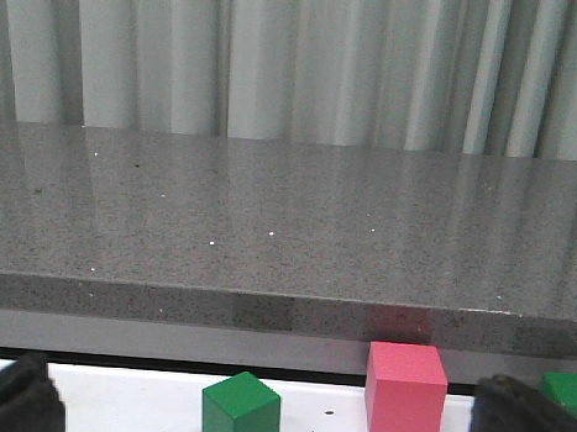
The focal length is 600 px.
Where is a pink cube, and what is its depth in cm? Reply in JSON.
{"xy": [407, 379], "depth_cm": 50.5}
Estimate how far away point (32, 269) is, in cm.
57.8
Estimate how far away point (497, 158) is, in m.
1.104
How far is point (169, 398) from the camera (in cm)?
56.2
